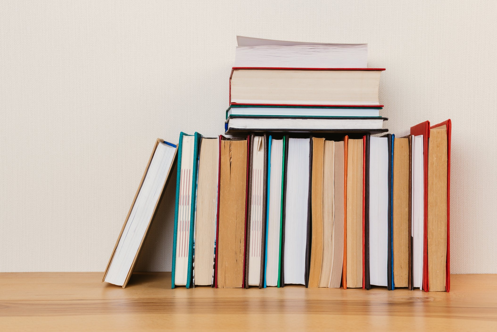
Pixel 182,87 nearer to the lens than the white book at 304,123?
no
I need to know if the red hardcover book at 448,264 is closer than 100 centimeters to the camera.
yes
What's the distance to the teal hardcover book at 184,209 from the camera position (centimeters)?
approx. 64.5 centimeters
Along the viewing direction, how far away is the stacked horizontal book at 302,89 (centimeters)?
approx. 66.4 centimeters
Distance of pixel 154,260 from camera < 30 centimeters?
no
